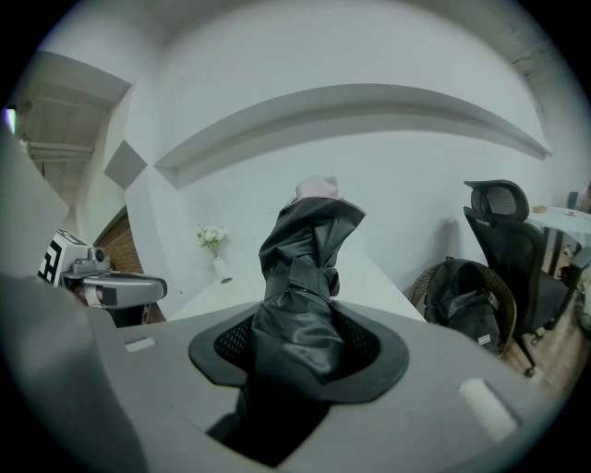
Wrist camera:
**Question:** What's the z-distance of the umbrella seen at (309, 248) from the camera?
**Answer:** 104 mm

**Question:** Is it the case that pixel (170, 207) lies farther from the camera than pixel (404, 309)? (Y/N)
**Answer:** Y

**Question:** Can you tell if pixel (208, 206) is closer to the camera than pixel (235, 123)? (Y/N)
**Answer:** N

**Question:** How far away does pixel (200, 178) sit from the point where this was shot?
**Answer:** 658 mm

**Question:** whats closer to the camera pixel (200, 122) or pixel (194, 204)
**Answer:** Pixel (200, 122)

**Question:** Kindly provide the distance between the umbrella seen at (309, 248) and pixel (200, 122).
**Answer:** 749 mm

